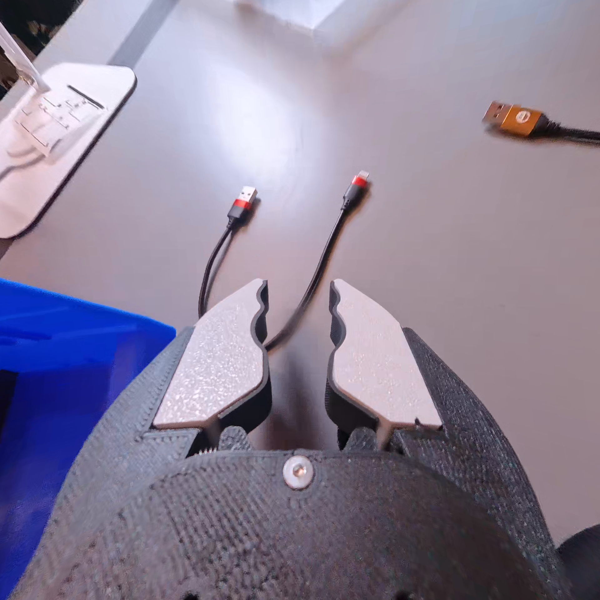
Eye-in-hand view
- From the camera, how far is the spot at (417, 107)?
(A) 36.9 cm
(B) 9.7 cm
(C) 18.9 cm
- (C) 18.9 cm
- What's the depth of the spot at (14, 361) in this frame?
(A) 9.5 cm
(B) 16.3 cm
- (B) 16.3 cm
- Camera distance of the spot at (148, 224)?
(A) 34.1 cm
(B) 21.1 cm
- (B) 21.1 cm
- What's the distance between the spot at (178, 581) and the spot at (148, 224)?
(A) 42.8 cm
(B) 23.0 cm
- (B) 23.0 cm
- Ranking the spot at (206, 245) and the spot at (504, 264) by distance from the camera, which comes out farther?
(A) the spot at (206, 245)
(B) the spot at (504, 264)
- (A) the spot at (206, 245)
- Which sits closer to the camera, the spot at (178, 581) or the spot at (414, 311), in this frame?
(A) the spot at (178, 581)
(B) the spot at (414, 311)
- (A) the spot at (178, 581)
